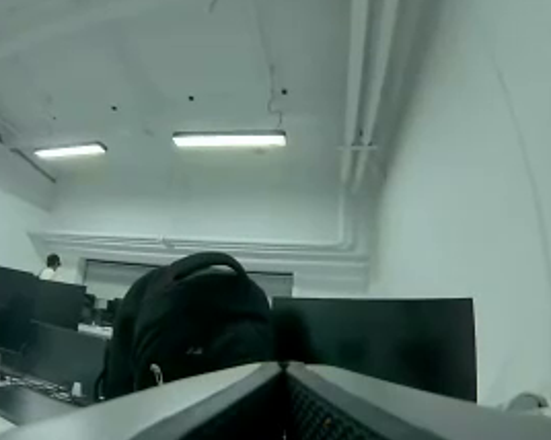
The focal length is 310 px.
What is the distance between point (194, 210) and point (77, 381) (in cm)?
311.6

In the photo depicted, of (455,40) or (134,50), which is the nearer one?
(455,40)

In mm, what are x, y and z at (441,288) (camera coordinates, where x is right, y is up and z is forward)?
(919, -386, 1591)

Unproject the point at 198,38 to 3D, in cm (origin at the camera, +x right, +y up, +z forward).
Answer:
(-66.5, 157.2, 240.5)

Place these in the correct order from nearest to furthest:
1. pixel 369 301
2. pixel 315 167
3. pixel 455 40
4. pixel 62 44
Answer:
pixel 369 301 → pixel 455 40 → pixel 62 44 → pixel 315 167

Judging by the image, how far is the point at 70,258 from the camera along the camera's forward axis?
14.216ft

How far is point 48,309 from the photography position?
1.266 metres

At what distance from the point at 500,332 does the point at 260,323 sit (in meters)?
0.965

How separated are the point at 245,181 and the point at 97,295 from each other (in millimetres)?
2827

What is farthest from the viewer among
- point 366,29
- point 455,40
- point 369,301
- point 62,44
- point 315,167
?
point 315,167

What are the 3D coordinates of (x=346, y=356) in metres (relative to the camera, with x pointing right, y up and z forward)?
(0.202, -0.391, 0.835)

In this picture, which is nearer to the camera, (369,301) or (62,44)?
(369,301)

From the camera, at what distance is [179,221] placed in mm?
4025

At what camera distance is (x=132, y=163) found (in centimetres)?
435.2

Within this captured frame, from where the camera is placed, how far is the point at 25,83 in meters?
2.847

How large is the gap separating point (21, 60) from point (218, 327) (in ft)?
12.406

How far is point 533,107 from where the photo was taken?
774 mm

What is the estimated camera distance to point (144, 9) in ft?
6.935

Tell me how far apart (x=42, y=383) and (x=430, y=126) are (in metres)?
2.433

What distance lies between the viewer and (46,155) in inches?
128.93

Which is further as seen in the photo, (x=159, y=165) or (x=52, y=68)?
(x=159, y=165)

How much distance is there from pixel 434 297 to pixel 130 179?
4.190m

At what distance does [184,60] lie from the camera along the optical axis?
264.2cm
